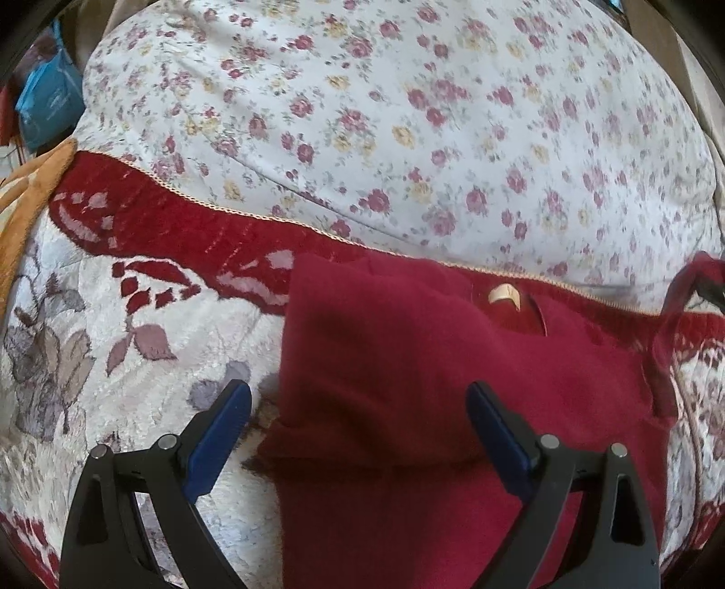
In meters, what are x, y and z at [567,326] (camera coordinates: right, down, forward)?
(0.226, 0.025, 0.239)

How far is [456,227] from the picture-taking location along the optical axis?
0.963ft

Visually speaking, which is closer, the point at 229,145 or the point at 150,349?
the point at 150,349

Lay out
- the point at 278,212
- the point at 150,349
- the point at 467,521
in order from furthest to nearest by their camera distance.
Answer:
1. the point at 278,212
2. the point at 150,349
3. the point at 467,521

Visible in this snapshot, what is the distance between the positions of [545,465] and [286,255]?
0.247 meters

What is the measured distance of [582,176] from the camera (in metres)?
0.254

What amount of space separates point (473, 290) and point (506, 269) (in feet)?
0.265

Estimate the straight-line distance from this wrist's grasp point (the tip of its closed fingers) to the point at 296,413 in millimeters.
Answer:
38

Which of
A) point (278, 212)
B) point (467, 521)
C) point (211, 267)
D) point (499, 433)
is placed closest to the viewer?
point (499, 433)

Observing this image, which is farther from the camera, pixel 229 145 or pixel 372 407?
pixel 229 145

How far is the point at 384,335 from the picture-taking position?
159 mm

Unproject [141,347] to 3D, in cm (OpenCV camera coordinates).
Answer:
(-17.6, 3.5, 17.4)

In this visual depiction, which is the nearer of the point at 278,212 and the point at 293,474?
the point at 293,474

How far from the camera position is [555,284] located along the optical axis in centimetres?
31.0

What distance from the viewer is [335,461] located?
0.399ft

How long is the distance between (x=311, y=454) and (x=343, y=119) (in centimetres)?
30.5

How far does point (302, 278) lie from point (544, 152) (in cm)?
32.2

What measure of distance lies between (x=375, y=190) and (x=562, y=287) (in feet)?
0.928

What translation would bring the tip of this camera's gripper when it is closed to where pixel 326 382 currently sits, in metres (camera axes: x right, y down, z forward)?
(-0.017, 0.007, 0.013)

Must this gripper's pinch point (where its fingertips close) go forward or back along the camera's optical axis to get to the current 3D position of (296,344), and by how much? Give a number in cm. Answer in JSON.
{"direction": "forward", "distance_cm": 2.8}

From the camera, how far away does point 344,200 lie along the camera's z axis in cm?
28.9

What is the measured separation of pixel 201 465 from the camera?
0.206 feet

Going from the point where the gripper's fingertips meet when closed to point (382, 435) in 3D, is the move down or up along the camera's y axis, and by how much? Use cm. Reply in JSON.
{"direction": "down", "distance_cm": 3.0}

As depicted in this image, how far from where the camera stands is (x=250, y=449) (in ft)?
0.442

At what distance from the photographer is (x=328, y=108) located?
25.3cm

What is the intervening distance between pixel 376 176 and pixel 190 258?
21.3 cm

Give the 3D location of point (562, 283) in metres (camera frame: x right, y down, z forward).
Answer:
(0.285, -0.028, 0.312)
